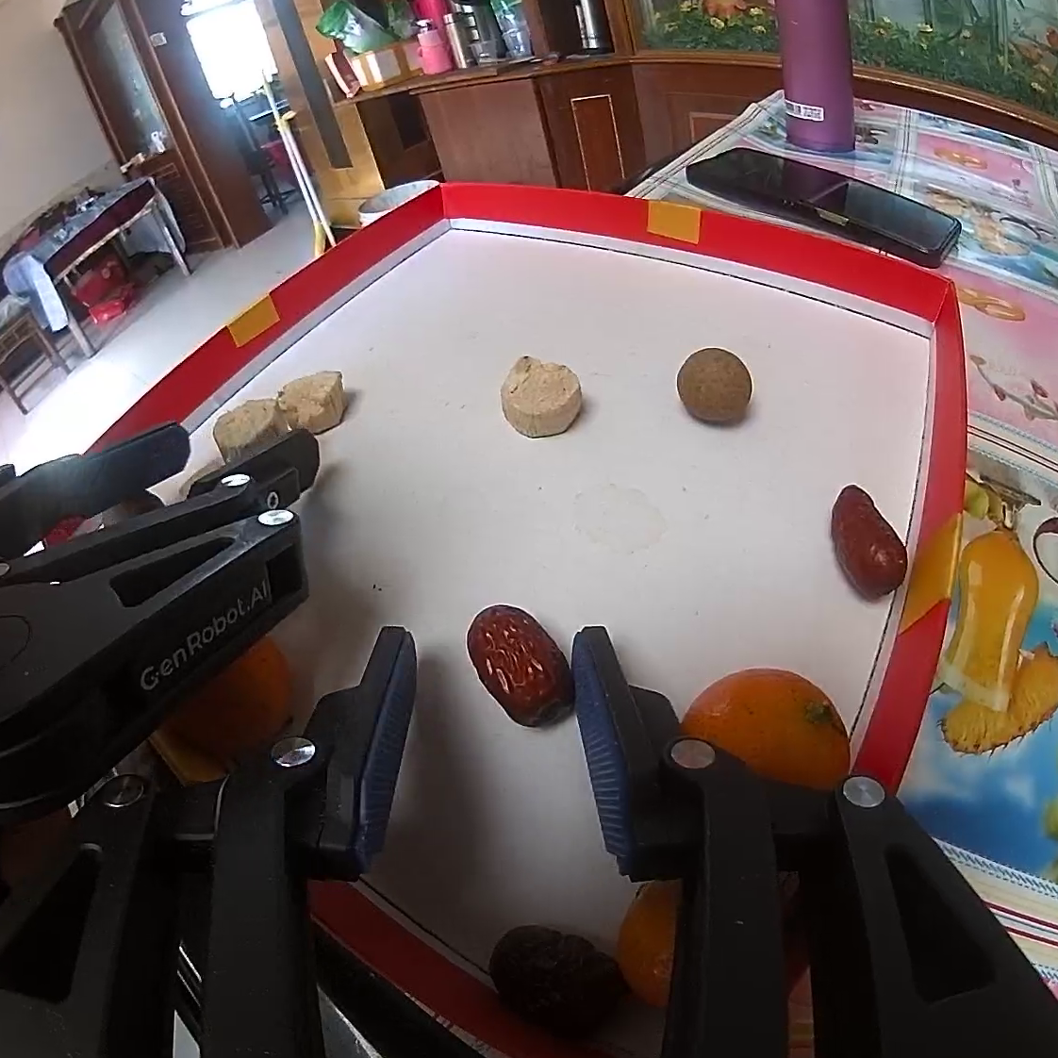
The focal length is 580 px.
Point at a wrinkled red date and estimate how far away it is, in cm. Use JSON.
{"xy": [518, 676], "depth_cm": 11.4}
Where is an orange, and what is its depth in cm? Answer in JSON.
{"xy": [767, 728], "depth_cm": 8.2}
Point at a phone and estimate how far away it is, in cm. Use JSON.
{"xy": [823, 204], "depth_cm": 25.4}
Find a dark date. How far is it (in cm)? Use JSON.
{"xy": [552, 967], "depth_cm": 7.5}
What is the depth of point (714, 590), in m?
0.133
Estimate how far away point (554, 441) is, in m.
0.176
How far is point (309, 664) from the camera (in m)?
0.141
